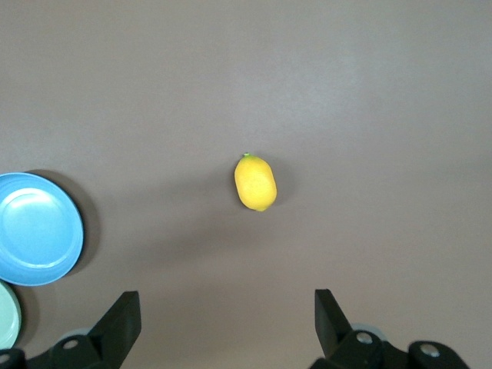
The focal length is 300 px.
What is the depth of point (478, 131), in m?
0.471
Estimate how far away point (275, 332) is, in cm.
54.0
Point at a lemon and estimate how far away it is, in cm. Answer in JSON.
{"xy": [254, 181], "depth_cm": 43.8}
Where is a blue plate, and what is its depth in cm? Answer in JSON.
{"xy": [34, 228], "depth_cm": 51.1}
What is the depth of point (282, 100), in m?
0.472
